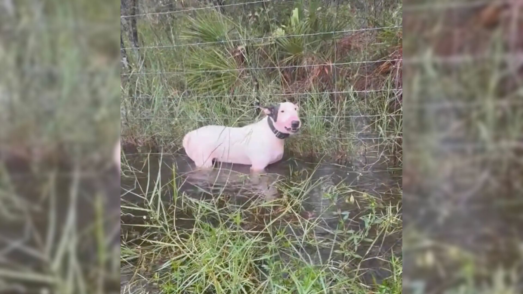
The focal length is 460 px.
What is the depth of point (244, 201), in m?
2.747
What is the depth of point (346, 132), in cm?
270.4
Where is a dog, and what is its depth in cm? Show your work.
Position in the image: (245, 140)
Opposite edges: (188, 154), (300, 124)
Size in the image = √((300 - 188)² + (154 - 124)²) = 116 px
Actual size ≈ 70.0 cm
Depth = focal length × actual size / size in the image = 460 × 70.0 / 116 = 277.6 cm
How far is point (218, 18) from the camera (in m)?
2.759
